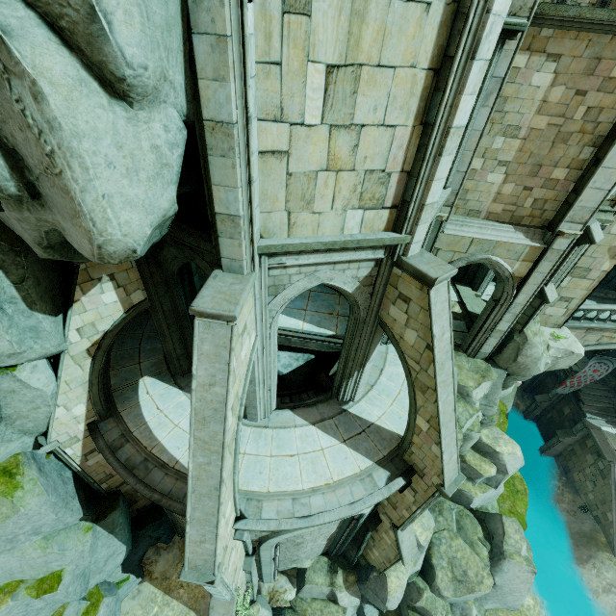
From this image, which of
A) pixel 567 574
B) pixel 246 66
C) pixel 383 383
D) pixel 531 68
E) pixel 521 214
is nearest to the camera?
pixel 246 66

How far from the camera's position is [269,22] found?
167 inches

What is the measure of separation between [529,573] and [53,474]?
23958 mm

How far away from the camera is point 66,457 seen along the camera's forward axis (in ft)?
34.2

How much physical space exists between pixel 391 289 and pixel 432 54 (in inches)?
186

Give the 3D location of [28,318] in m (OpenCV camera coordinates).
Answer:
(-6.46, 0.23, 7.12)

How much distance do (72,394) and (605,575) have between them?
106 feet

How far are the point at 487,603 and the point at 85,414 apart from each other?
24.3m

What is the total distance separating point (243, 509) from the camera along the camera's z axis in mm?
8906

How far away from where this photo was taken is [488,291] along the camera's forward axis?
2133 centimetres

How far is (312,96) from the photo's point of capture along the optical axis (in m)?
4.97

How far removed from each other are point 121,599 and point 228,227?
21.2 meters

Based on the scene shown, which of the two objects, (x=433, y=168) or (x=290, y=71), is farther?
(x=433, y=168)

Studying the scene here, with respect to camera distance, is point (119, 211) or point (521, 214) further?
point (521, 214)

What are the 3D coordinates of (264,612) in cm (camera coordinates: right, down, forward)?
(-225, 1568, 1585)

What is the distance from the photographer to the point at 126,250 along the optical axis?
15.3 ft

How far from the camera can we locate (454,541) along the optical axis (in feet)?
57.1

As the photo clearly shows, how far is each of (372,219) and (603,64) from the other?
7.26 meters

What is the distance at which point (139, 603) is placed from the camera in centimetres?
1606

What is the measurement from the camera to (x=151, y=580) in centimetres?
1675

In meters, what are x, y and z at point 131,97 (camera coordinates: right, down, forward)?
(-2.14, -2.54, 3.73)

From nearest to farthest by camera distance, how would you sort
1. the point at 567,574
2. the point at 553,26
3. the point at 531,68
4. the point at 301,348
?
the point at 553,26 < the point at 531,68 < the point at 301,348 < the point at 567,574

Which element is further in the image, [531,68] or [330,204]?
[531,68]
